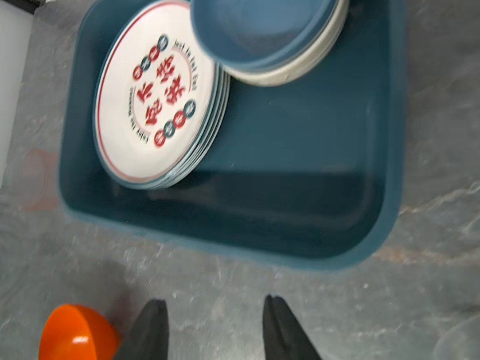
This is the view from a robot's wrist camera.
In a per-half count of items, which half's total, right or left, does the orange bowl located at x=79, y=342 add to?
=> Left
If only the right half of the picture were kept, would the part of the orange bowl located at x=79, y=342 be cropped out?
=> Yes
